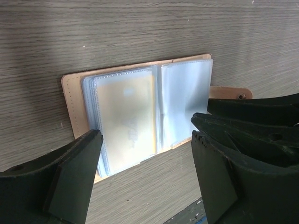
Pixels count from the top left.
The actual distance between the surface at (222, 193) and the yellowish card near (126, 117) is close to 0.103 m.
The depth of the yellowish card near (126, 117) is 0.167 m.
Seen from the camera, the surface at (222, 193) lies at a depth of 0.088 m.
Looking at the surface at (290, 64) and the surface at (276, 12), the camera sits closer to the surface at (276, 12).
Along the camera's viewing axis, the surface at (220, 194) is 0.092 m out.
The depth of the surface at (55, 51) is 0.125 m.
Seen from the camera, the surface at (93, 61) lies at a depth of 0.141 m.
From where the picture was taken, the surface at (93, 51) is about 0.138 m away.
